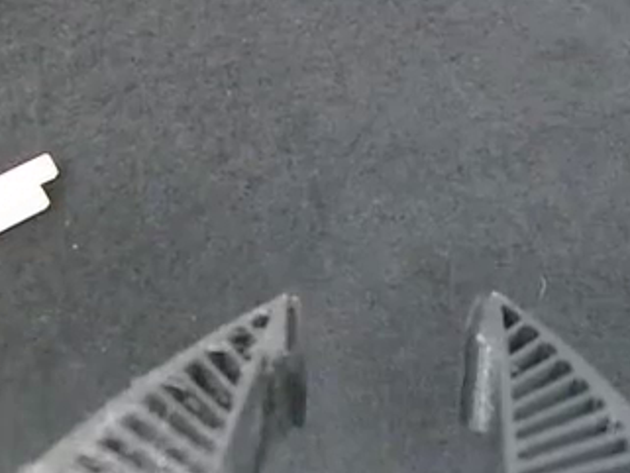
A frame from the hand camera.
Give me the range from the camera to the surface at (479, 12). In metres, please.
Somewhere near 0.222 metres.
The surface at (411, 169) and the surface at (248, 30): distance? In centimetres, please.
Just about 5.7 centimetres.
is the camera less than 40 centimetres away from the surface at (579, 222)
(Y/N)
Y
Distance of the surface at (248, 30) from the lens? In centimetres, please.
The depth is 22.4 centimetres.
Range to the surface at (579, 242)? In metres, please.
Its depth is about 0.194 metres.
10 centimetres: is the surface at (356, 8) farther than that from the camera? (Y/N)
Y
